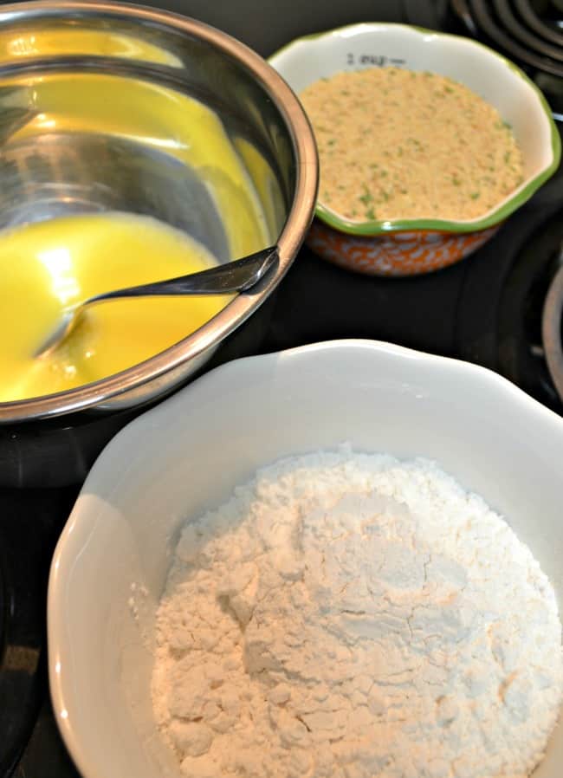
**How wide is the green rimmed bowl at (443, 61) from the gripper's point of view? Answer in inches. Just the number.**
5.4

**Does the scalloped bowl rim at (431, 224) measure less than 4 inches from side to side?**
no

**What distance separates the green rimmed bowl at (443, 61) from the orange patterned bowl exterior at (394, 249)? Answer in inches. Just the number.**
6.0

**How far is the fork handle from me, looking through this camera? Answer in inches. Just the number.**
18.8

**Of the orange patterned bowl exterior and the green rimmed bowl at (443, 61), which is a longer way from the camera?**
green rimmed bowl

